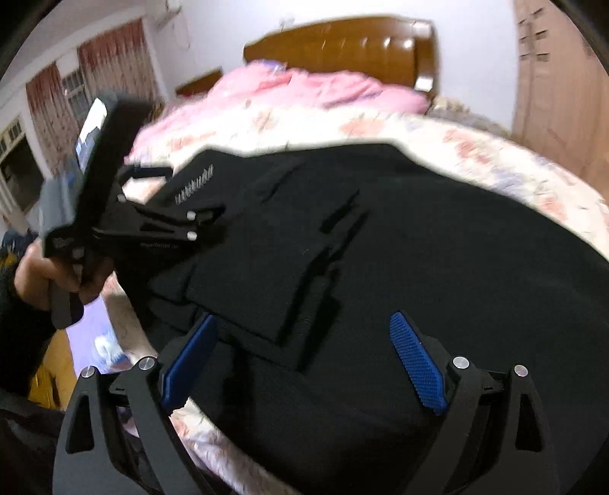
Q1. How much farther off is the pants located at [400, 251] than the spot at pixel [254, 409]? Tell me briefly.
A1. Around 4.6 cm deeper.

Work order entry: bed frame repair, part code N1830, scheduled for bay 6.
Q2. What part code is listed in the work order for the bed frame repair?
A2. N1830

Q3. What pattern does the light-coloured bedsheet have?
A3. A floral print

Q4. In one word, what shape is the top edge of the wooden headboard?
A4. Curved

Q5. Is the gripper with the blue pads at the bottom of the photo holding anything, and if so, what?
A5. No, there is nothing gripped between its blue pads.

